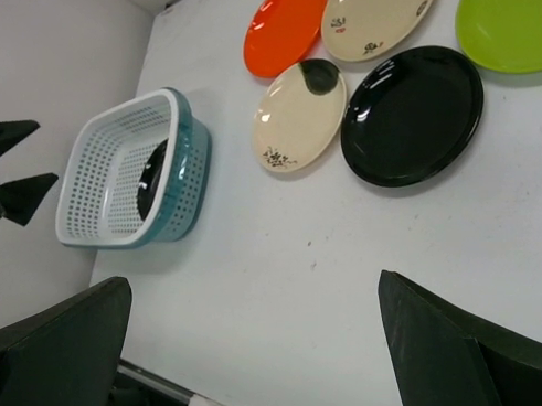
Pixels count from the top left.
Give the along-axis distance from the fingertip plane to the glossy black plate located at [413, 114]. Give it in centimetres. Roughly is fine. Approx. 29 centimetres.
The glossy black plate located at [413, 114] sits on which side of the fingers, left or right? Right.
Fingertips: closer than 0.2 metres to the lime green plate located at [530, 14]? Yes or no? No.
